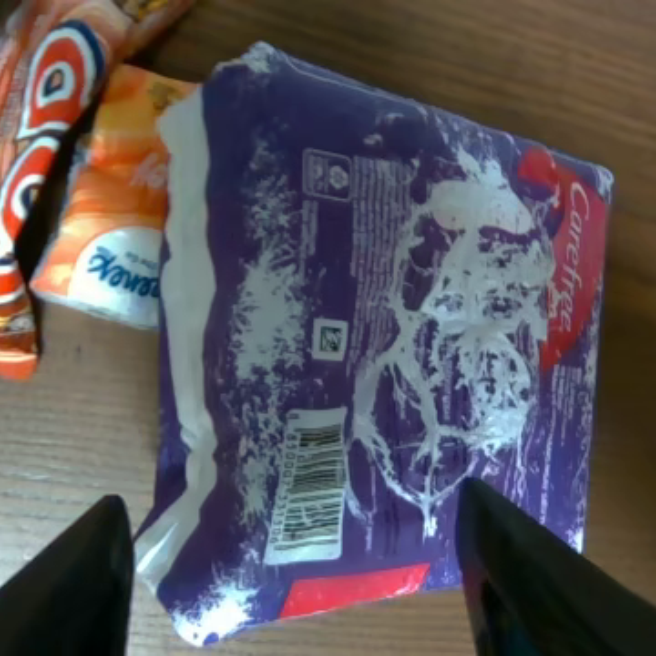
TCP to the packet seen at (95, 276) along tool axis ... 0.08 metres
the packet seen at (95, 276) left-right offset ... left by 0.05 metres
